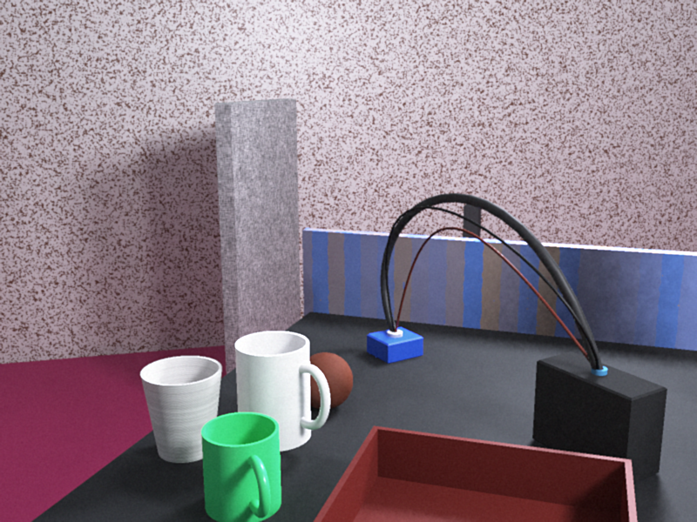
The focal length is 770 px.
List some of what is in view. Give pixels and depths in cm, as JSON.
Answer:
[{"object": "cup", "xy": [181, 404], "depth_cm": 78.2}, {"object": "mug", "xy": [280, 384], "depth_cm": 81.4}, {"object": "ball", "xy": [334, 377], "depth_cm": 90.4}]

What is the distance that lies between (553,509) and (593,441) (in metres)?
0.100

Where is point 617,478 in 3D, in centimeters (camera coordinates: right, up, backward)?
(24.5, -19.8, -69.8)

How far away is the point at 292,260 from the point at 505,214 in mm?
1903

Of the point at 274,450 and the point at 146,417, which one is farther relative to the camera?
the point at 146,417

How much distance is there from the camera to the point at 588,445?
785mm

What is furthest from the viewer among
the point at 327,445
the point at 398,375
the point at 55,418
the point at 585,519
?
the point at 55,418

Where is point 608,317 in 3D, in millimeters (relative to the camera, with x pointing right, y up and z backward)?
(394, -85, -1162)

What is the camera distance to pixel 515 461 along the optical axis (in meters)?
0.724

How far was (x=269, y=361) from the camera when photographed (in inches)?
31.74

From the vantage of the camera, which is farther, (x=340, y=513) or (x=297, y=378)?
(x=297, y=378)

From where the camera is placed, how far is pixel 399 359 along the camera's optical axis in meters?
1.091

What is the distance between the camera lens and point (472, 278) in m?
1.218

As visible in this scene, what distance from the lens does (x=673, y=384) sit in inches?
39.57

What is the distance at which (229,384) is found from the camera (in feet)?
3.329

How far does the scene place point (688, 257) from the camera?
3.627 feet

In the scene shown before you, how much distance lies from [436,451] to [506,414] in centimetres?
20.2

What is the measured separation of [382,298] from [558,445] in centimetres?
39.0
